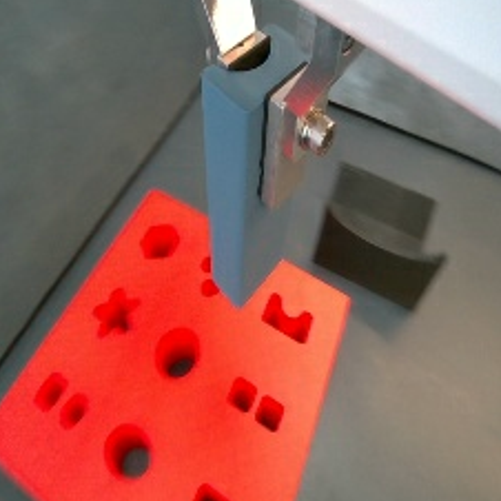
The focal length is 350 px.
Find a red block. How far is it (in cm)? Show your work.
Position in the image: (171, 386)
Endpoints: (53, 324), (305, 464)
Apparent size = sqrt((305 - 53)^2 + (464 - 324)^2) = 288 px
True size ≈ 23.2 cm
Distance from the camera = focal length * true size / apparent size = 350 * 23.2 / 288 = 28.2 cm
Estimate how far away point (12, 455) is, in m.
0.258
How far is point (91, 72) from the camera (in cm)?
37.5
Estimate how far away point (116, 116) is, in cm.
41.9
